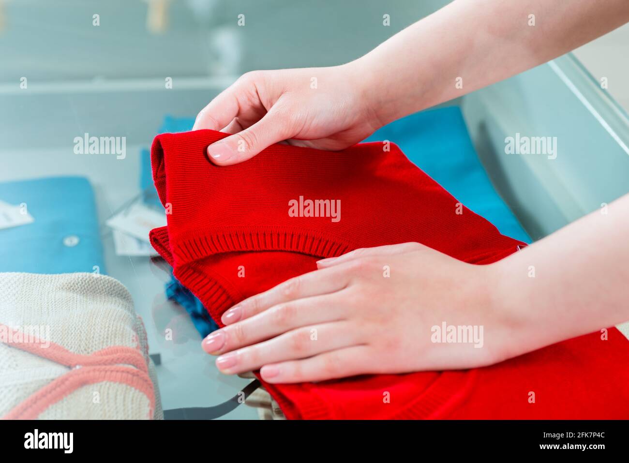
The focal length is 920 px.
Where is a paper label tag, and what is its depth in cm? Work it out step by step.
Pixel: (138, 221)
Opposite edges: (106, 222), (165, 219)
Span in pixels = sqrt((165 - 106)**2 + (222 - 219)**2) = 59 px
True span ~ 5.5 cm
Distance from the camera = focal length * true span / span in pixels = 920 * 5.5 / 59 = 85.8 cm
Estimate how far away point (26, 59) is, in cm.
107.3
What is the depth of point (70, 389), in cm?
62.6
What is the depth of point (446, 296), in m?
0.67
